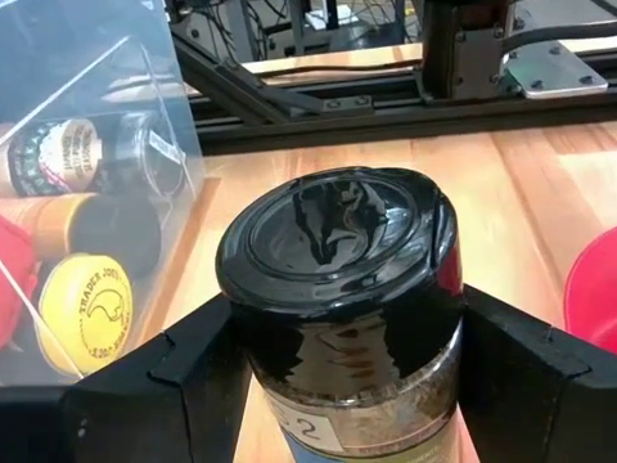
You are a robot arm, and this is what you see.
### Who's closer to the camera, pixel (575, 212) or the black-lidded spice jar at pixel (341, 278)?
the black-lidded spice jar at pixel (341, 278)

### Give me the range from the camera to pixel (368, 58).
40.3 cm

### What's the range from the camera to pixel (201, 229)?
25.7 cm

### Figure out whether pixel (288, 338) or pixel (192, 263) is nearer the camera.
pixel (288, 338)

### Which sits in front relative to the camera, pixel (277, 64) or pixel (582, 187)?
pixel (582, 187)

### I need the actual distance from pixel (582, 187) to the black-lidded spice jar at pixel (341, 278), not the on-screen one.
22.4 cm

